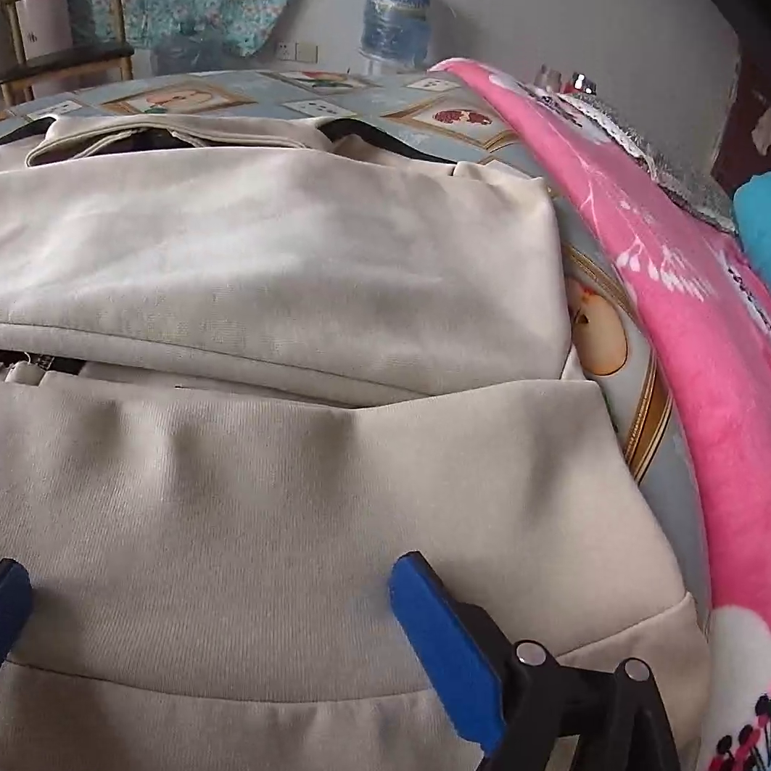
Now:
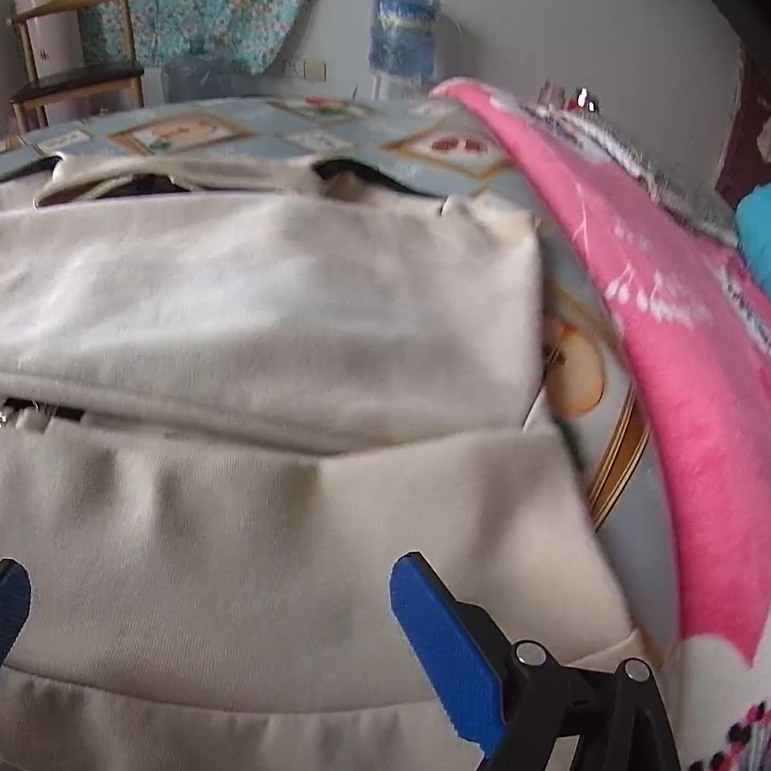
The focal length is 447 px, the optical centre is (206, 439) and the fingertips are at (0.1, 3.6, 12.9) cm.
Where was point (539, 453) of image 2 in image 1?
[582, 405]
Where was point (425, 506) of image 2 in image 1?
[472, 458]
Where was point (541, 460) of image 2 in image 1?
[584, 413]
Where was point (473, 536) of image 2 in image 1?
[525, 488]
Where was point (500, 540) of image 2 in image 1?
[551, 494]
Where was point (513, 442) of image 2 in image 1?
[555, 393]
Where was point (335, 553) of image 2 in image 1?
[377, 512]
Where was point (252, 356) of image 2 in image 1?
[273, 299]
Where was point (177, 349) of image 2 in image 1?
[188, 292]
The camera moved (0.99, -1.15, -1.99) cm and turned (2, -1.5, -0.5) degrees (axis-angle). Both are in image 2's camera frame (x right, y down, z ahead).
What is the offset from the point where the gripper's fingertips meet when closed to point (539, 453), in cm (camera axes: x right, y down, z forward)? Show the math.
In image 1: (582, 405)
Lens distortion: too large to triangulate
Depth by eye ≈ 13.0 cm
Right of the camera ≈ 12.2 cm
Down from the camera ≈ 0.5 cm
Offset = (right, down, depth) - fingertips = (12.2, 0.5, 13.0) - (0.1, 3.6, 12.9) = (12.1, -3.1, 0.1) cm
Is that point where the fingertips would close? no
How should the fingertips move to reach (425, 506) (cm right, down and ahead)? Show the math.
In image 1: (472, 458)
Lens distortion: too large to triangulate
Depth by eye ≈ 13.3 cm
Right of the camera ≈ 7.2 cm
Down from the camera ≈ 2.2 cm
Offset = (right, down, depth) - fingertips = (7.2, 2.2, 13.3) - (0.1, 3.6, 12.9) = (7.1, -1.4, 0.4) cm
Is that point where the fingertips would close? no
